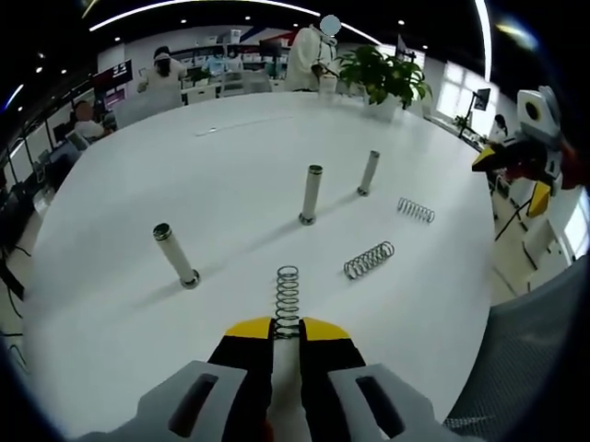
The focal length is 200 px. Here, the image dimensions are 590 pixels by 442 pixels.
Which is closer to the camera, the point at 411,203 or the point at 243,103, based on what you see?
the point at 411,203

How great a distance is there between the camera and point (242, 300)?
0.131 metres

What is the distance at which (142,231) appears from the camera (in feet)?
0.546

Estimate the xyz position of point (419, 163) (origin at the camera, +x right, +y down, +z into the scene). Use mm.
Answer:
(293, -149, 351)

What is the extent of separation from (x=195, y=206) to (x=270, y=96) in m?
0.902

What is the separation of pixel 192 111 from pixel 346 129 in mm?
570

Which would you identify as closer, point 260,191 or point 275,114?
point 260,191

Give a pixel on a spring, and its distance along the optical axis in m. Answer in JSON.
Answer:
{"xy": [288, 296], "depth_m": 0.136}

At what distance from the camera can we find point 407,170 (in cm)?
30.9

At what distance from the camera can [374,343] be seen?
0.111 metres

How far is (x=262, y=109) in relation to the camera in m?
0.563

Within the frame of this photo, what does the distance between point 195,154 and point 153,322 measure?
27.9 cm

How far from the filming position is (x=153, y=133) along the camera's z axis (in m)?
0.410

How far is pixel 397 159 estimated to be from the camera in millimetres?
340

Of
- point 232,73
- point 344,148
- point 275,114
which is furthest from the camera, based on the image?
point 232,73

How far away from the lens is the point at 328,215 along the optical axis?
201 millimetres

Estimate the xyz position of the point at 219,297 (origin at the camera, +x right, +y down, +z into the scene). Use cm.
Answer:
(-5.1, 5.0, 13.0)

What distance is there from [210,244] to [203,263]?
2.1 cm
